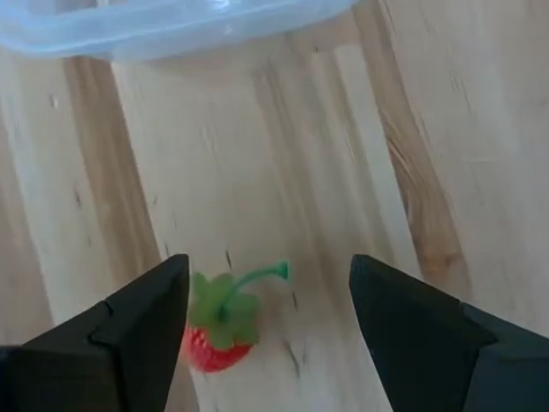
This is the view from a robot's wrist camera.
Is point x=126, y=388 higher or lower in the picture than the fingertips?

Lower

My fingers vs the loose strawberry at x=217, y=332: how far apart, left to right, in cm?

Left 2.0 centimetres

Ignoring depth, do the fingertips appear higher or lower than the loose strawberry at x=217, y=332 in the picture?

Higher

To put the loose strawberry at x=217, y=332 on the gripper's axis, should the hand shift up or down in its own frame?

Down

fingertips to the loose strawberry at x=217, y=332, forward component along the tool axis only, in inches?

0.5 inches

